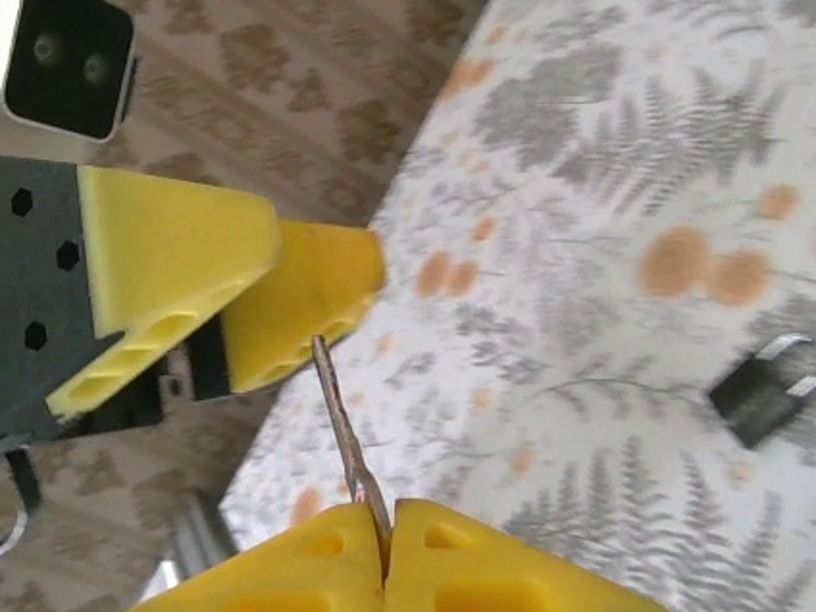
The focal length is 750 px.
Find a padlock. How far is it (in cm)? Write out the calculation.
Pixel: (749, 397)
Edges: (748, 355), (795, 414)
Size in pixels = sqrt((795 - 748)^2 + (414 - 355)^2) = 75 px
Physical size ≈ 3.0 cm
Depth = focal length * physical size / size in pixels = 750 * 3.0 / 75 = 30.0 cm
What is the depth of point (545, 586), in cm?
7.0
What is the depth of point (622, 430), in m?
0.36
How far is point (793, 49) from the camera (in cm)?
38.0
